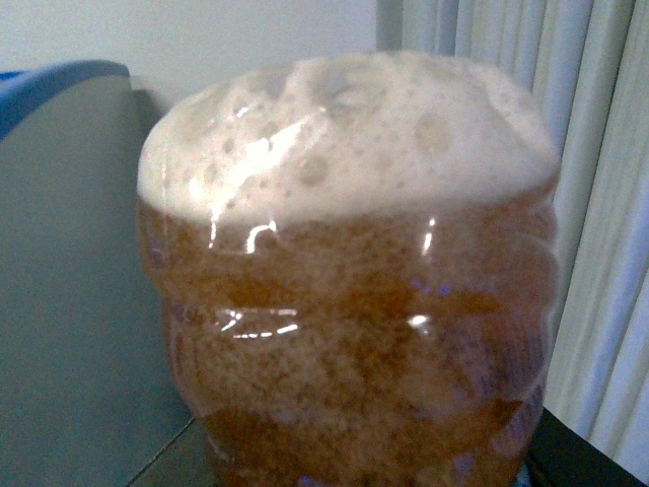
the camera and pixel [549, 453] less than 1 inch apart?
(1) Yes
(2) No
2
